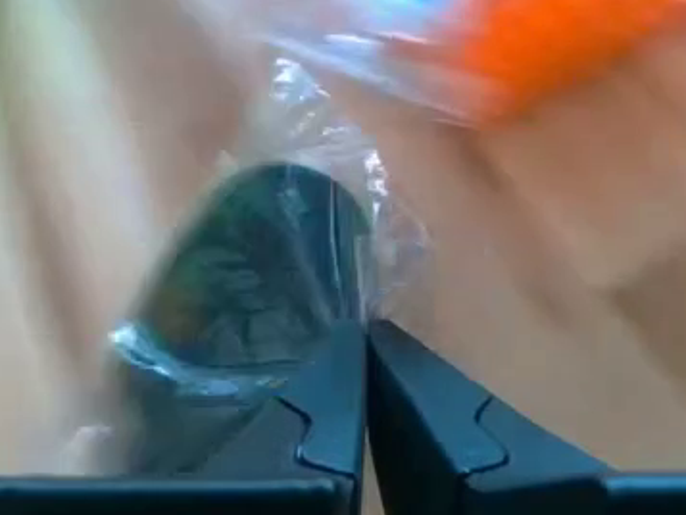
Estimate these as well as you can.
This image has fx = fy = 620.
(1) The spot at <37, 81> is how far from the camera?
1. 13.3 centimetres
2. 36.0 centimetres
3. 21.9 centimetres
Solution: 3
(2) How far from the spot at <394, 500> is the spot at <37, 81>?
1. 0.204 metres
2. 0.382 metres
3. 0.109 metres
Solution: 1
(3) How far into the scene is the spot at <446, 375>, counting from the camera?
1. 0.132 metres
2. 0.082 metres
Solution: 2
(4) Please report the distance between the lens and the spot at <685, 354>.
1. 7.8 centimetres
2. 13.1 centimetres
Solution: 2
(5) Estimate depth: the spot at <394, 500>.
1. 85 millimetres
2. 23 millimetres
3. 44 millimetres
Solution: 1
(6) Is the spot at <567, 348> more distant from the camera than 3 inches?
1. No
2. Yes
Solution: 2
